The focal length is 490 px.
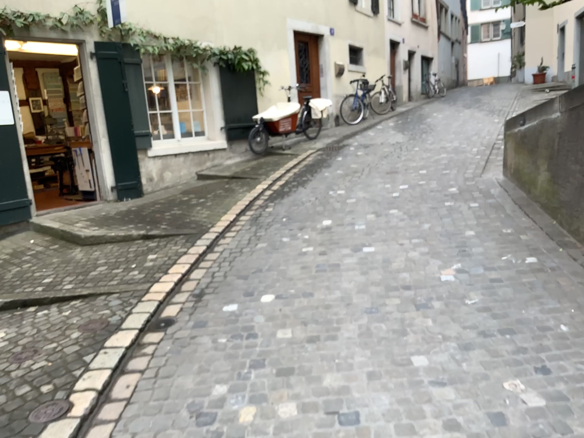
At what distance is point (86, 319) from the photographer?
3465 mm

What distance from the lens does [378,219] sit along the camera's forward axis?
4949mm

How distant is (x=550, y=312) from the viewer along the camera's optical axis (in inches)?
113

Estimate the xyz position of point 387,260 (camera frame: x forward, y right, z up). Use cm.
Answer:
(394, 81, -33)

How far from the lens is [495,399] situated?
2.22 m

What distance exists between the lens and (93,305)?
146 inches

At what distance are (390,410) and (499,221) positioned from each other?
2.74 meters

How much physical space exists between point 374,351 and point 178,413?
1087mm

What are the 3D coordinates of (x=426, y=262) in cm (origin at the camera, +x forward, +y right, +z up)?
(379, 108, -33)

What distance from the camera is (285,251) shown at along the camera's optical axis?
4.48m

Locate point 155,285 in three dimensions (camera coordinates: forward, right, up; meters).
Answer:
(3.95, -1.06, -0.53)

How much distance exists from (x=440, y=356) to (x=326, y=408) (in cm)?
72

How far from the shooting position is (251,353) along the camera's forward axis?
2.85m

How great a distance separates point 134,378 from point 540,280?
263cm

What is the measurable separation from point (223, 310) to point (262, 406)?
3.92ft

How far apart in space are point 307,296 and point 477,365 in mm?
1321

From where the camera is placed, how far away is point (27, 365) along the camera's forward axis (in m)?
2.91

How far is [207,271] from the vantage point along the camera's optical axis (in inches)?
167
